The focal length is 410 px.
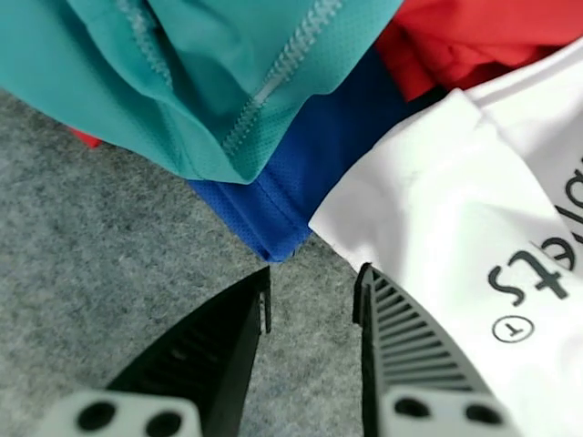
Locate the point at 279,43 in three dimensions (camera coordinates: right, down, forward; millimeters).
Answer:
(-1, -44, 107)

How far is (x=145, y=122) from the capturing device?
122 mm

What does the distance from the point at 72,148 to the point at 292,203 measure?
8.0cm

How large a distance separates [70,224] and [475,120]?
0.454 ft

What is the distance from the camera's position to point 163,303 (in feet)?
0.510

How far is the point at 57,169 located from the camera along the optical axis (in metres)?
0.147

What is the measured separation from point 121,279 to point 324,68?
0.344ft

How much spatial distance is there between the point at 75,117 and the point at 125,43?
0.032 metres

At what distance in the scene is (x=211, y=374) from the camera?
87 mm

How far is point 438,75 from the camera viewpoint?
12.6 centimetres

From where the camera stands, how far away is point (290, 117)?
0.137 metres

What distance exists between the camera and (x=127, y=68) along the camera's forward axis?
108mm

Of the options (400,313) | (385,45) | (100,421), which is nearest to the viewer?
(100,421)

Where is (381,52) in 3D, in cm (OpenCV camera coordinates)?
(3.1, -5.1, 13.0)

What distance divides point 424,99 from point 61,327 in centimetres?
15.4

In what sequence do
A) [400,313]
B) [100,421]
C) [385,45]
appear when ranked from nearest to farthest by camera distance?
[100,421], [400,313], [385,45]

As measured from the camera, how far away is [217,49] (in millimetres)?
116

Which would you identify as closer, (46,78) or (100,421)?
(100,421)

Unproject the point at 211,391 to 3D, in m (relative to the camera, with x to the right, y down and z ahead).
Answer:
(-0.014, 0.035, 0.083)

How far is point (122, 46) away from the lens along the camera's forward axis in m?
0.108

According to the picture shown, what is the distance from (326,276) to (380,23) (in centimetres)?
9.0

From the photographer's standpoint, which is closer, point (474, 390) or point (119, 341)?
point (474, 390)

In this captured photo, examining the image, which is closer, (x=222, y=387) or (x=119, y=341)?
(x=222, y=387)
